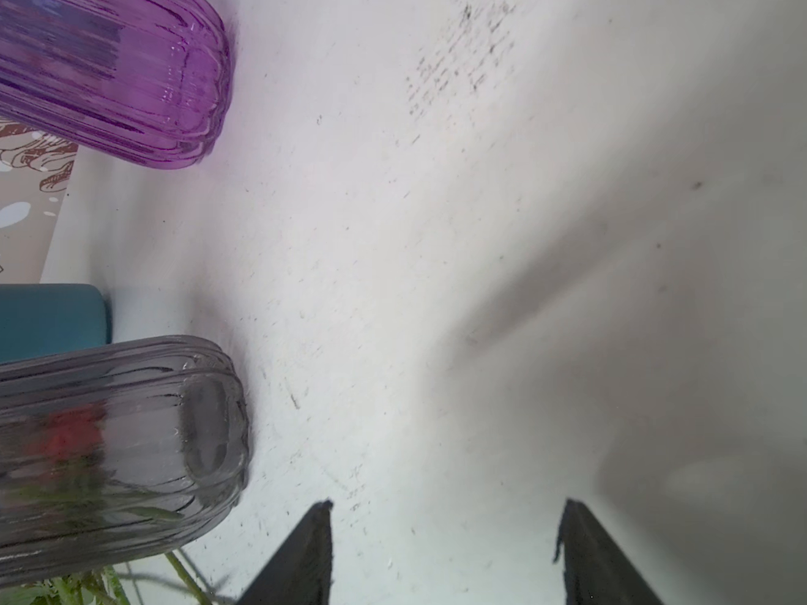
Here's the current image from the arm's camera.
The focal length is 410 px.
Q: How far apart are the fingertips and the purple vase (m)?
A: Around 0.281 metres.
